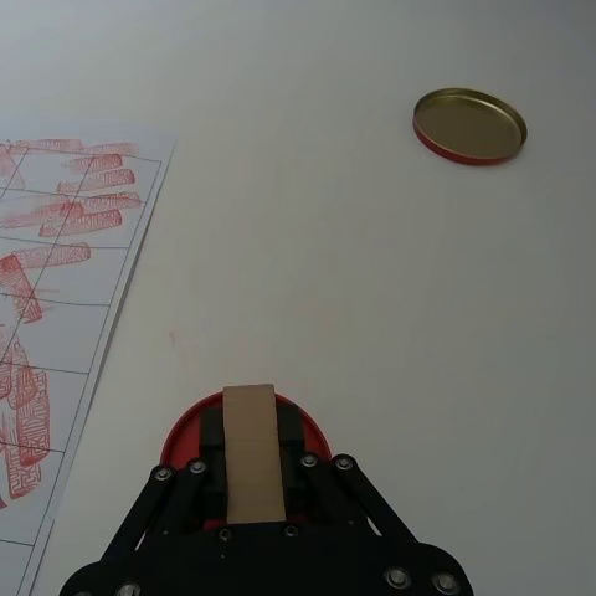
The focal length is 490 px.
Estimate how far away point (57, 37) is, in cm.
33.5
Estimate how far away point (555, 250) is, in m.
0.24
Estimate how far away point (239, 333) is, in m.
0.21
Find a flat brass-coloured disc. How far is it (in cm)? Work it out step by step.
Position in the image: (469, 126)
Edges: (413, 109), (523, 146)
Apparent size = sqrt((523 - 413)^2 + (146 - 109)^2) = 116 px
True size: about 6.5 cm
Distance from the camera = focal length * true size / apparent size = 490 * 6.5 / 116 = 27.5 cm
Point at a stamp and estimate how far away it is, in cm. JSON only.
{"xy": [253, 450], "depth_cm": 15.3}
